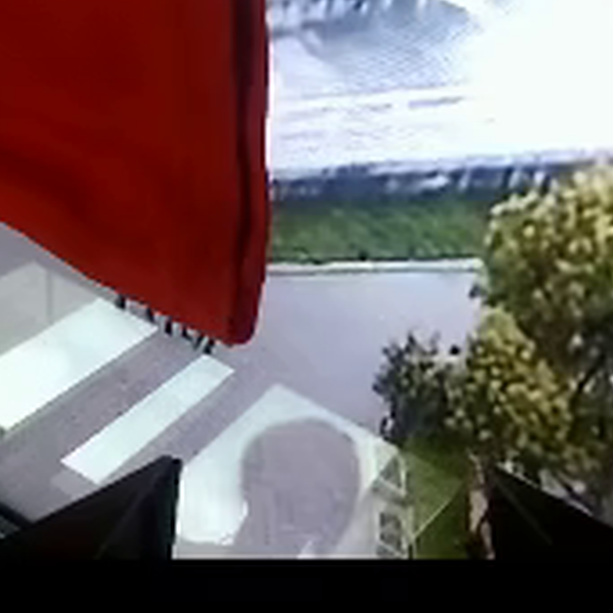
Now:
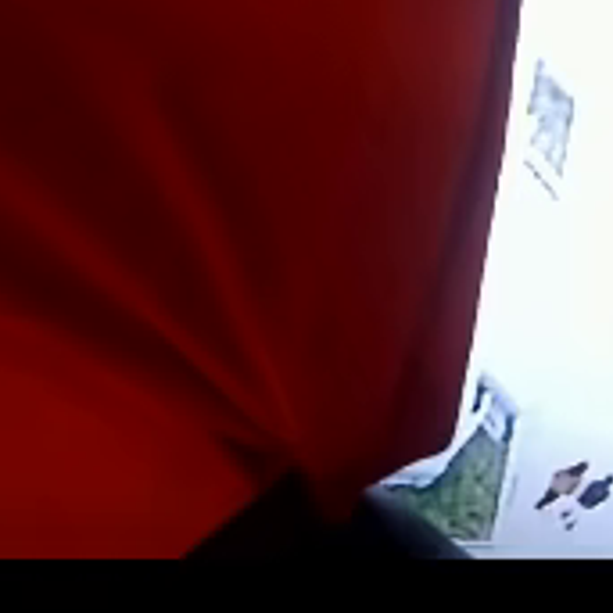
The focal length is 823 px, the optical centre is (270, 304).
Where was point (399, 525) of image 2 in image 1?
on the gripper
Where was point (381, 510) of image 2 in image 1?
on the gripper
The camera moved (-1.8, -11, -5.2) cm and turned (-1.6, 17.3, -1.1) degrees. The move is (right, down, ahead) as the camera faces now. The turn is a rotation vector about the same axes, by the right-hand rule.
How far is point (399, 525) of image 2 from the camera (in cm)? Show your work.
In image 1: it moves with the camera, so can't triangulate
Depth: about 12.8 cm
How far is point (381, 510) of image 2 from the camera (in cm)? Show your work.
In image 1: it moves with the camera, so can't triangulate
Depth: about 13.5 cm
